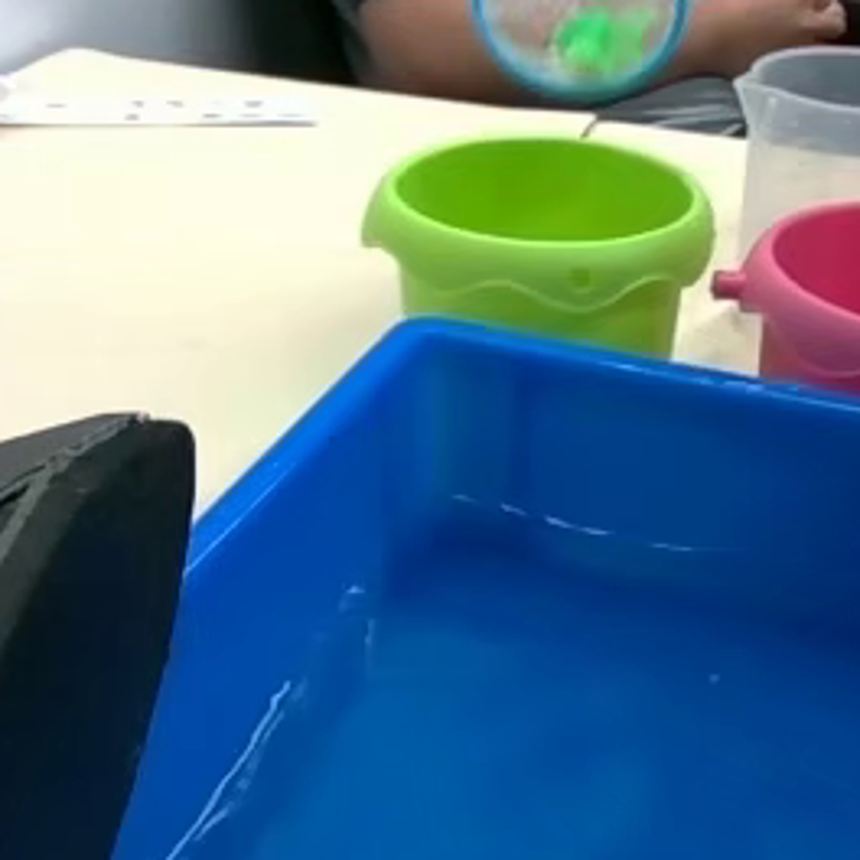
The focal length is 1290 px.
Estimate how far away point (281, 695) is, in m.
0.306
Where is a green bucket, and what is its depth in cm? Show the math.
Position in the image: (535, 268)
Endpoints: (371, 206), (708, 263)
Size in the image = √((708 − 371)² + (263 − 206)²) = 342 px
Actual size ≈ 10.9 cm
Distance from the camera = focal length × actual size ÷ size in the image = 1290 × 10.9 ÷ 342 = 41.1 cm
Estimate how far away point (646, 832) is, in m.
0.293
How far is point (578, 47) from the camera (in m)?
0.905
